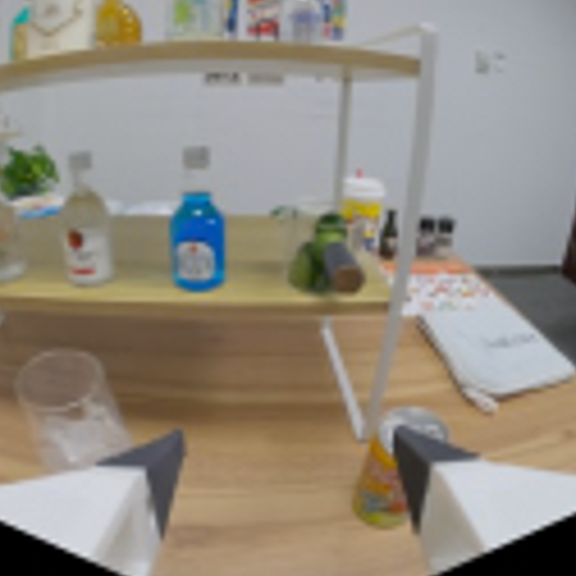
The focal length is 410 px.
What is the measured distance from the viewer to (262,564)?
0.243 m

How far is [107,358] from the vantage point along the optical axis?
1.460 feet

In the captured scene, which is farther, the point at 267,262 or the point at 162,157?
the point at 162,157

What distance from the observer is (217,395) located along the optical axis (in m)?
0.412

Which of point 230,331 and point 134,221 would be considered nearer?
point 134,221

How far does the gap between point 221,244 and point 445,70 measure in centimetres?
217.4

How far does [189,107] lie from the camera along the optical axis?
1824 millimetres

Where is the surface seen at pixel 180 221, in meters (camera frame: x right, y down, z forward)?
(-0.073, -0.044, 0.264)

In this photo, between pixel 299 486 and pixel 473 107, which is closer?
pixel 299 486

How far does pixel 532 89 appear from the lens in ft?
6.365

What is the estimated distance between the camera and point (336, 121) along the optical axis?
194.2 cm

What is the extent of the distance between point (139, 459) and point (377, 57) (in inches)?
9.23

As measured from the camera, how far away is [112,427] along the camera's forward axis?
0.228 m

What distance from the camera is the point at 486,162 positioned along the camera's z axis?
7.020ft

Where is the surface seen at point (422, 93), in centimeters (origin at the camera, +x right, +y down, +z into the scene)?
(8.4, -11.7, 21.5)

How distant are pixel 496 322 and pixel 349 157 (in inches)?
66.27

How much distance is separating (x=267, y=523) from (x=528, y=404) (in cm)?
32.4
